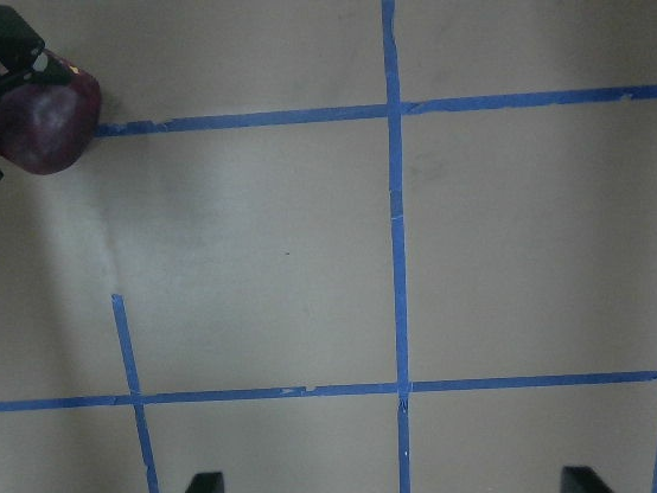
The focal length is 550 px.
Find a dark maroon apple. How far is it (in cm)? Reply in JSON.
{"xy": [42, 125], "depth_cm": 37.4}
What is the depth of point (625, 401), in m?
0.494
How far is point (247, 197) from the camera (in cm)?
44.7
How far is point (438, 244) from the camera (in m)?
0.455
